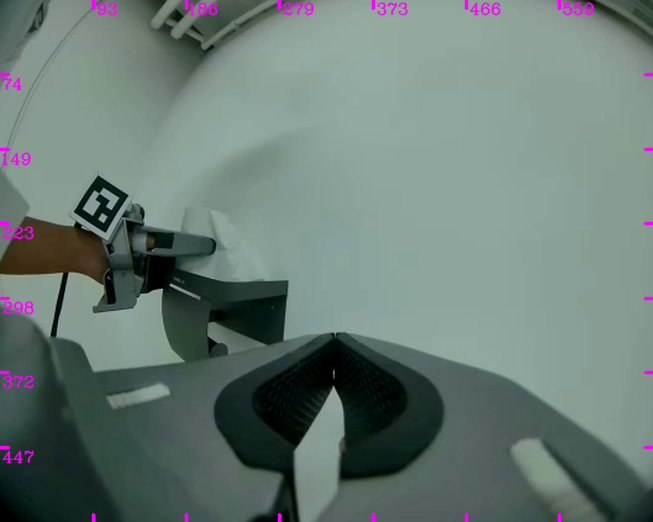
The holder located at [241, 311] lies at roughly 0.307 meters from the camera.
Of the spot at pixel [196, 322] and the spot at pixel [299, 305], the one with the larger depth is the spot at pixel [299, 305].
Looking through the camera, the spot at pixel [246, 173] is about 0.339 meters away.
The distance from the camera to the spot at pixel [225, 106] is 0.436 meters.
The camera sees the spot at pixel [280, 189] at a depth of 0.296 meters.
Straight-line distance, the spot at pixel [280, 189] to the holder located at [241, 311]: 0.219 meters.
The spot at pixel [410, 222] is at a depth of 0.213 meters.
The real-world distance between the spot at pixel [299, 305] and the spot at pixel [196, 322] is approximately 0.137 meters.
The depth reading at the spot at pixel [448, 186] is 0.194 meters.
